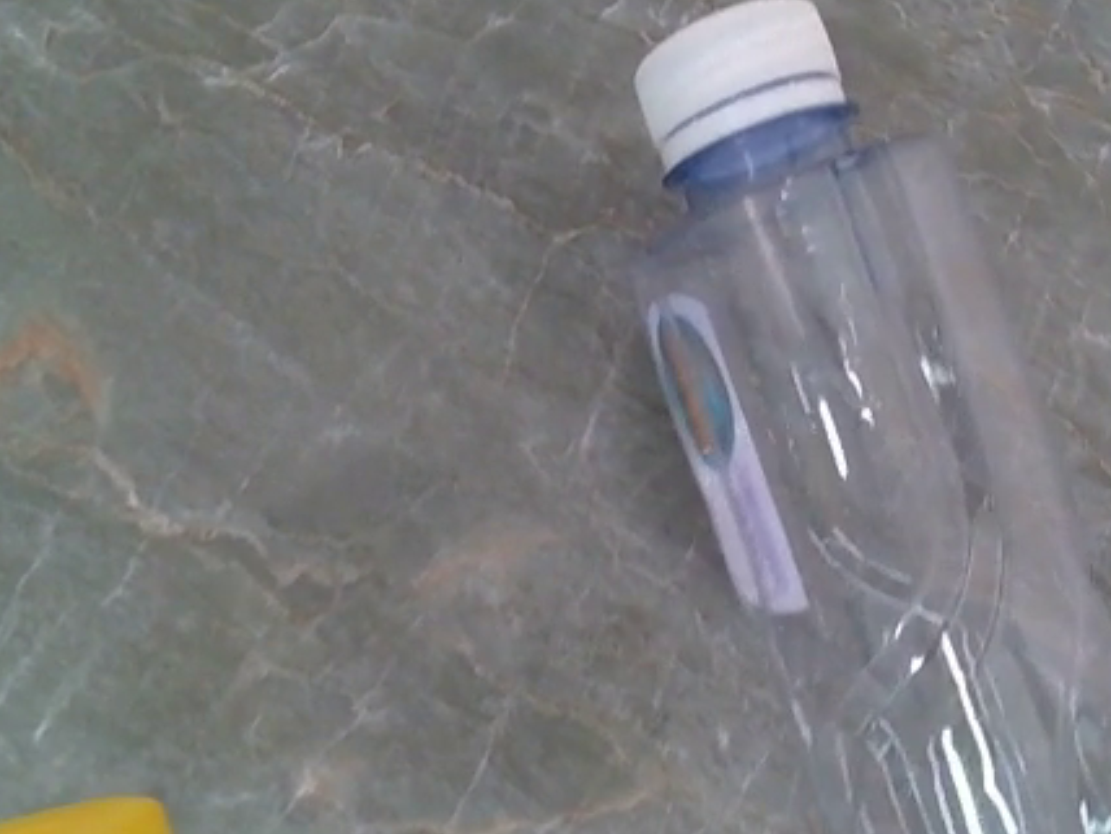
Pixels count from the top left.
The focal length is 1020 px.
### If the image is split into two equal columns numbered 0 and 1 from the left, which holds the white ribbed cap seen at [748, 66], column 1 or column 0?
Column 1

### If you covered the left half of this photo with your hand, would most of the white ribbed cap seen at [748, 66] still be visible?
Yes

